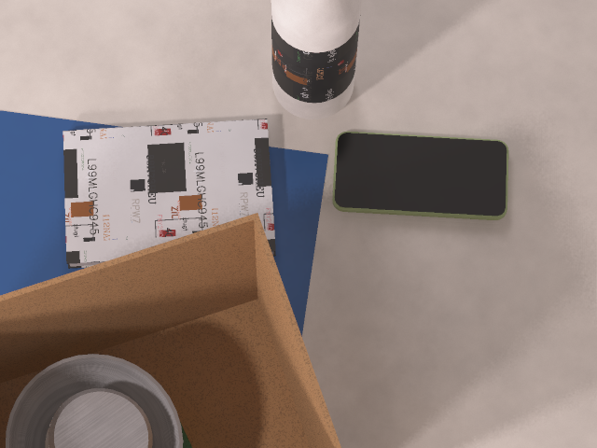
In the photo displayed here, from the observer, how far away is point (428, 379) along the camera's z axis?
1585mm

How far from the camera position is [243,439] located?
1.563 metres

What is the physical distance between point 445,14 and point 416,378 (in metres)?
0.354

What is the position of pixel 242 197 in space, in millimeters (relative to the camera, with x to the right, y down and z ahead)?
(-51, -24, 1623)

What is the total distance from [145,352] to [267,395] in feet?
0.374

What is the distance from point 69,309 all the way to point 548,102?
1.657 ft

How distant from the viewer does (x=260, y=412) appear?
5.154 ft

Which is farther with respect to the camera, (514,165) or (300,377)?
(514,165)

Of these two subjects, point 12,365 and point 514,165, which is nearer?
point 12,365

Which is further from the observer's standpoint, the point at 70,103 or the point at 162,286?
the point at 70,103

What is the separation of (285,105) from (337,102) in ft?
0.164

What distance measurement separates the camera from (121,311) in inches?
59.15

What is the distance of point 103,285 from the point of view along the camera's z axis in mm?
1423

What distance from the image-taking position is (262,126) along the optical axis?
1.645 m

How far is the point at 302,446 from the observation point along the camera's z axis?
5.123ft

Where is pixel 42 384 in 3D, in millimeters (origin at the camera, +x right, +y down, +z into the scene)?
(-210, 131, 1474)

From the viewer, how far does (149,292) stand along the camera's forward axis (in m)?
1.481
